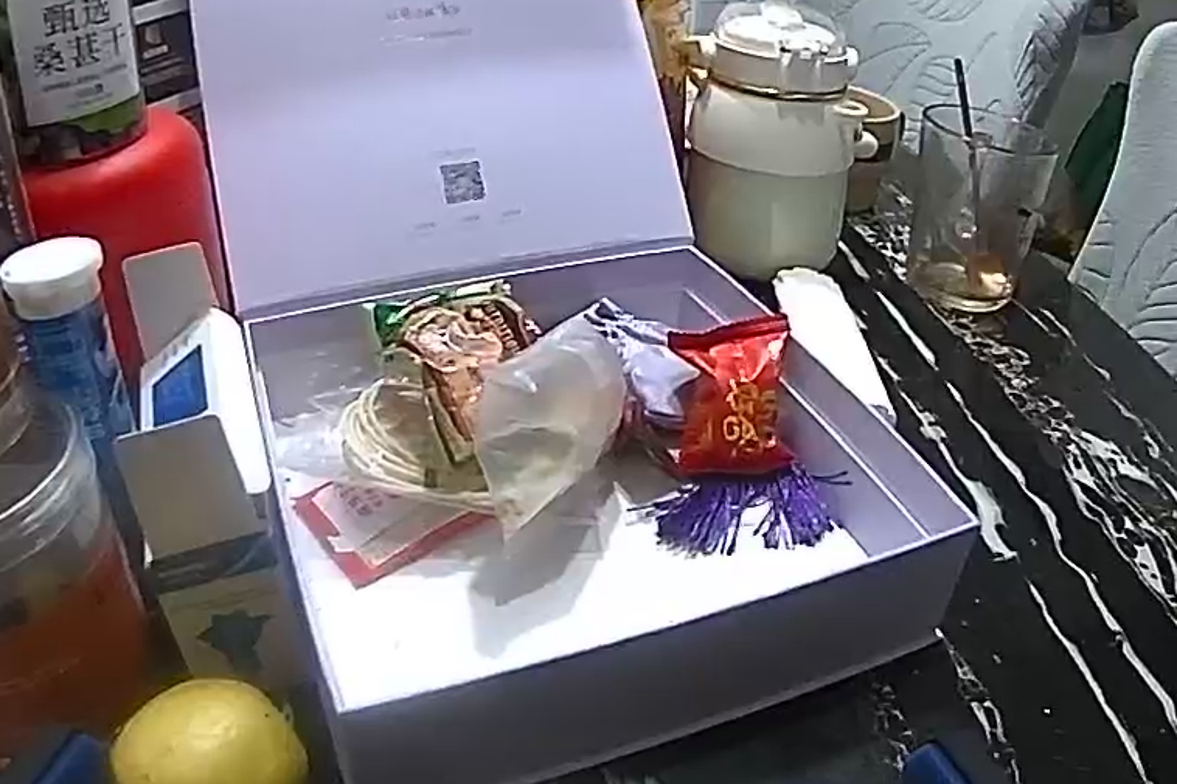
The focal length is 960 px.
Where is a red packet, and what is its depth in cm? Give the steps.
Location: (730, 402)
Endpoints: (727, 324), (736, 477)
Size in the image = √((736 - 727)² + (477 - 324)²) = 153 px
Physical size ≈ 6.6 cm
Depth = focal length × physical size / size in the image = 960 × 6.6 / 153 = 41.4 cm
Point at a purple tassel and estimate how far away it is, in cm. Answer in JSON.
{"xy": [744, 509], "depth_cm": 38.3}
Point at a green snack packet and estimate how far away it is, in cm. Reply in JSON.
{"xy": [447, 325], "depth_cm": 37.8}
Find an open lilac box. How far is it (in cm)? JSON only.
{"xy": [628, 699], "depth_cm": 28.0}
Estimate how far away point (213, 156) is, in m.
0.40
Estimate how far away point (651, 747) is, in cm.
30.1
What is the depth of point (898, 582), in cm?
29.9
